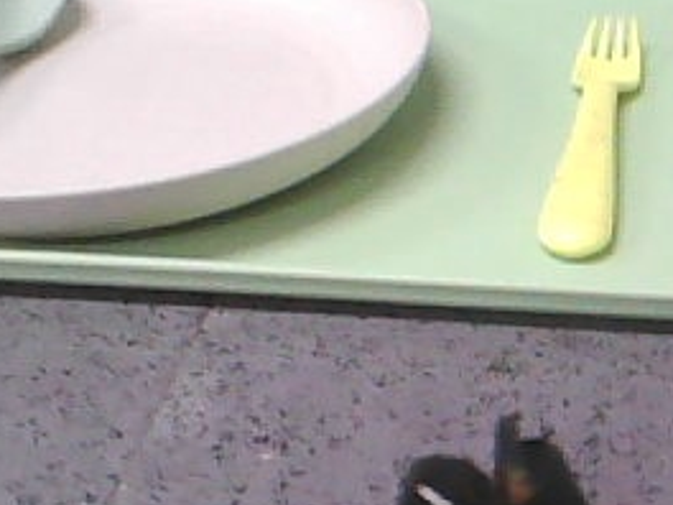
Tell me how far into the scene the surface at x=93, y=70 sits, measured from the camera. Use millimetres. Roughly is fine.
491
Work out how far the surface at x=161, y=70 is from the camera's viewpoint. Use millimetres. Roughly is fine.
488
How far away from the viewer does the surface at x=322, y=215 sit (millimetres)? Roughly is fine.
393
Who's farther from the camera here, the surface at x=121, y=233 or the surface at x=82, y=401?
surface at x=121, y=233
